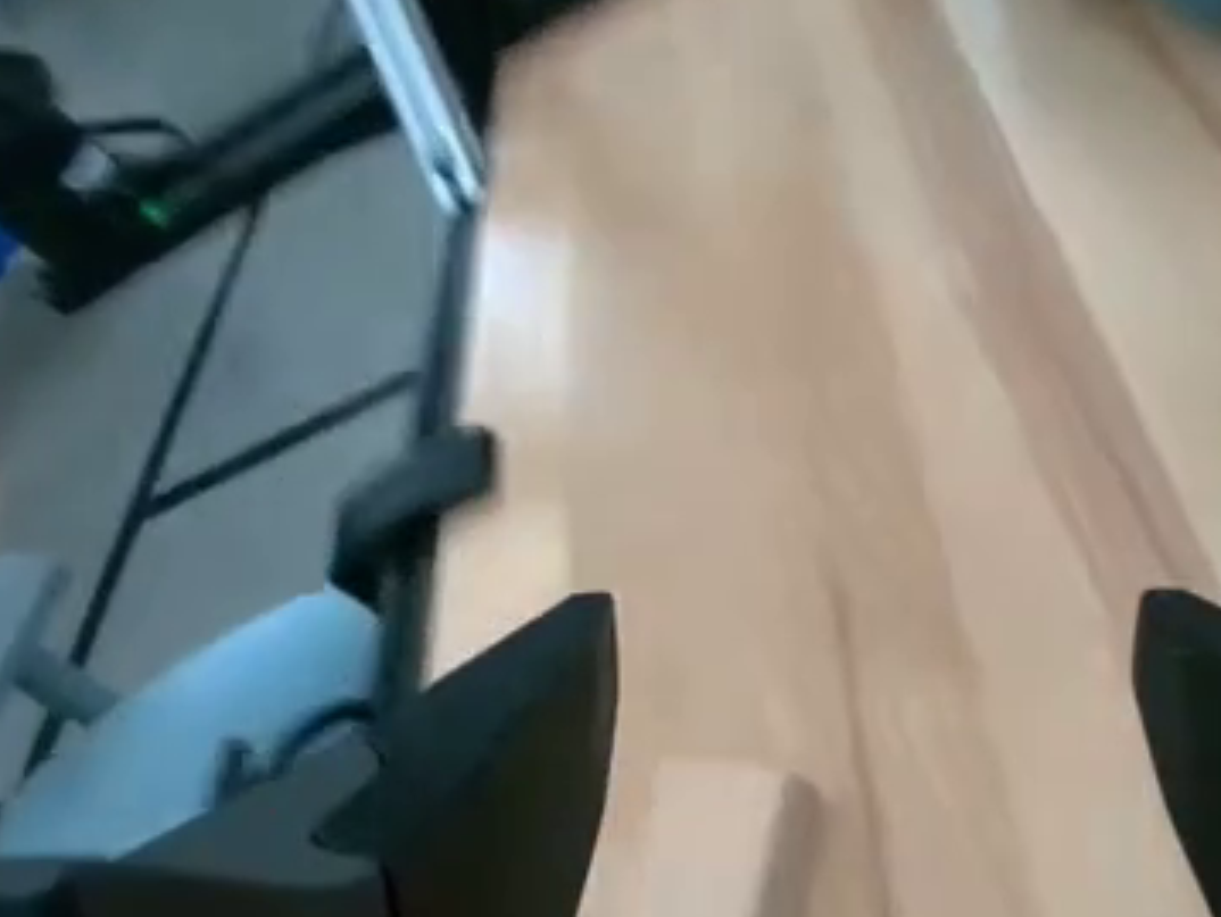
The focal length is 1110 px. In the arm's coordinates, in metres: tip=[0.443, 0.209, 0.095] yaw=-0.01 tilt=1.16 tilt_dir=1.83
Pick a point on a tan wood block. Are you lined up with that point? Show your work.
Tan wood block: at (697, 884)
Spot straight below the gripper: (1148, 911)
Offset right in the image ≈ -0.073 m
Offset up in the image ≈ 0.012 m
Image right, in the arm's axes = (cos(yaw), sin(yaw)) = (cos(-0.01), sin(-0.01)) = (1.000, -0.010)
Image up, in the arm's axes = (-sin(yaw), cos(yaw)) = (0.010, 1.000)
Move = offset right * image right + offset up * image up = -0.073 * (1.000, -0.010) + 0.012 * (0.010, 1.000) = (-0.073, 0.013) m
Goal = tip + move = (0.443, 0.209) + (-0.073, 0.013) = (0.370, 0.222) m
Distance to move = sqrt((-0.073)^2 + 0.013^2) = 0.074 m
Lined up (within 0.02 m)? 0.074 >= 0.02, so no
